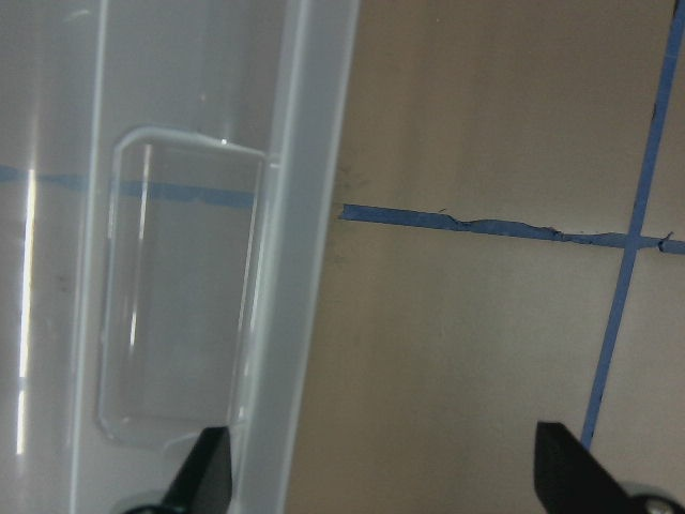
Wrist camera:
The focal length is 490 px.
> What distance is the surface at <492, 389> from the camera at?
361 millimetres, roughly.
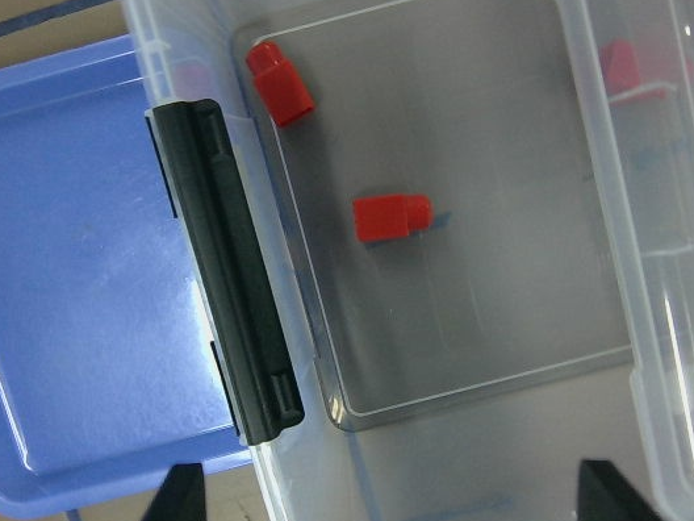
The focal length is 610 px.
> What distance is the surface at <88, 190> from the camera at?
470 millimetres, roughly.
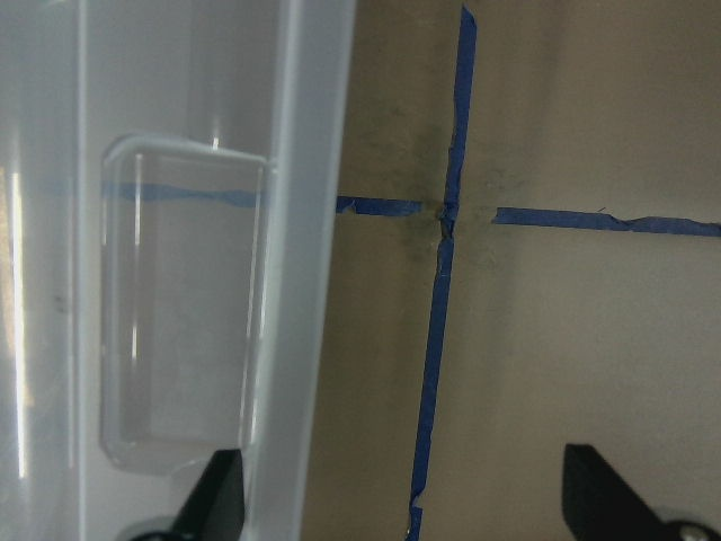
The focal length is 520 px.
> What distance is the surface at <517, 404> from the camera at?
349 millimetres, roughly.
